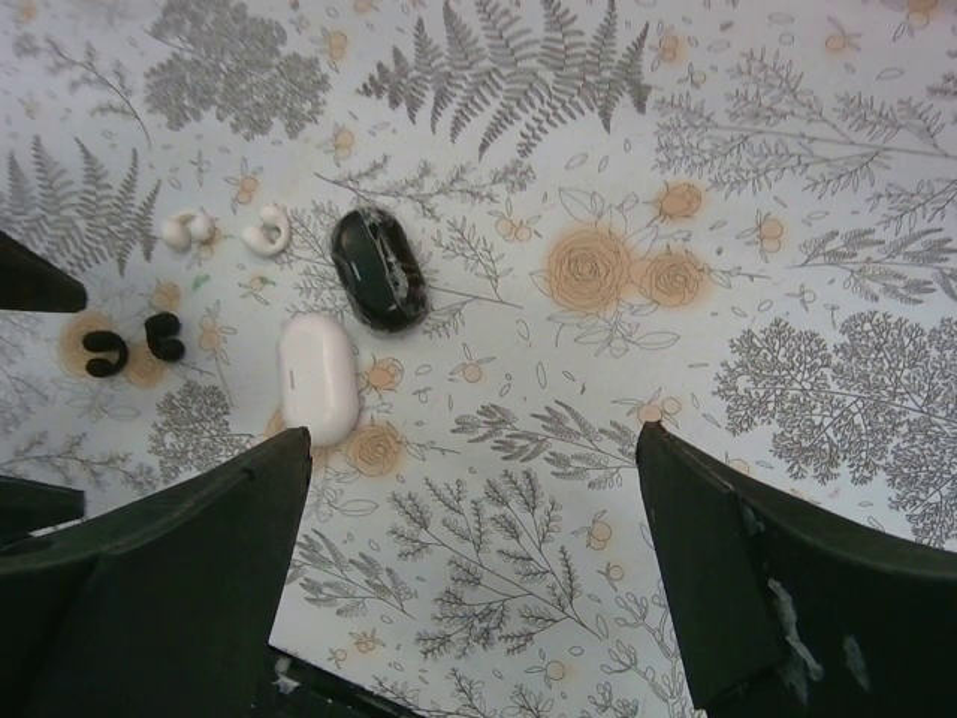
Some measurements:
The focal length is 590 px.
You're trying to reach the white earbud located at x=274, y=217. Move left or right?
Left, judging by the image.
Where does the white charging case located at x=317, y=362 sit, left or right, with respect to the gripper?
Left, I think.
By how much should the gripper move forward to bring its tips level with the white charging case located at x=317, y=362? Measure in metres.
Looks like 0.106 metres.
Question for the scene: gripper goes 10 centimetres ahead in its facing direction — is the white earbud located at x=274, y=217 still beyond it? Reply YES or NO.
YES.
